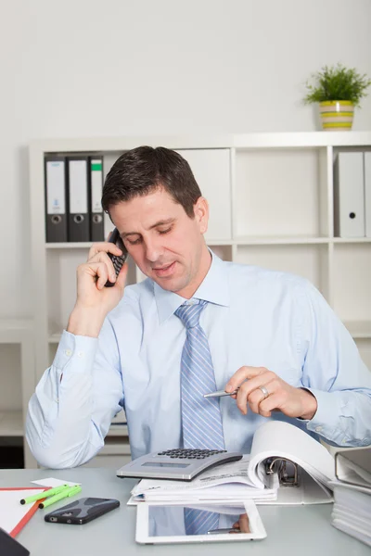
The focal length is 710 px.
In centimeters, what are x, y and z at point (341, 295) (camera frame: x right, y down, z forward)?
(71, 8, 322)

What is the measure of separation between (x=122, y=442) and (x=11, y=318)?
0.78m

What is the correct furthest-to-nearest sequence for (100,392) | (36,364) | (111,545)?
1. (36,364)
2. (100,392)
3. (111,545)

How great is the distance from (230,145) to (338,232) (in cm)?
58

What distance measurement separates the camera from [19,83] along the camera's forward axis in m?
3.20

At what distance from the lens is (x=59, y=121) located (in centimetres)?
319

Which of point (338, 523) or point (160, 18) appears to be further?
point (160, 18)

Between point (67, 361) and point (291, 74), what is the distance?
2.08 metres

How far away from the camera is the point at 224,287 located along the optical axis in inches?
69.1

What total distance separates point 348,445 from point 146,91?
207 centimetres

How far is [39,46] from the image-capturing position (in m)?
3.19

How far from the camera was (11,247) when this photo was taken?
3.23 meters

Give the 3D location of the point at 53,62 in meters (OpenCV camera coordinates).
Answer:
(-0.59, -0.96, 3.18)

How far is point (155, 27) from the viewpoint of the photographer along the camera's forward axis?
10.4 feet

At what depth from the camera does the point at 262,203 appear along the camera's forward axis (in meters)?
3.22

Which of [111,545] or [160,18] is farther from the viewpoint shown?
[160,18]

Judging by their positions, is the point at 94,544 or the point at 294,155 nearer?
the point at 94,544

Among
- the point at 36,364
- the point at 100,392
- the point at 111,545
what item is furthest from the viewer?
the point at 36,364

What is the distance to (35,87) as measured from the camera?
3197 millimetres

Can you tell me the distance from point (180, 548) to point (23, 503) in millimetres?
333

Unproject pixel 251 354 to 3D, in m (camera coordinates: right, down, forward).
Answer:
(0.16, 0.18, 1.71)

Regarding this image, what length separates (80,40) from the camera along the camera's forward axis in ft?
10.4

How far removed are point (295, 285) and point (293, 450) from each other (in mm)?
629
